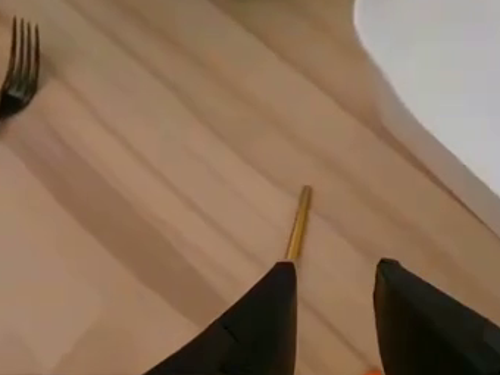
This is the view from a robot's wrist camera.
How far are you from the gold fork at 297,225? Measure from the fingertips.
13.5 centimeters
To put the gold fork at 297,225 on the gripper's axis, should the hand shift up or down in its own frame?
down
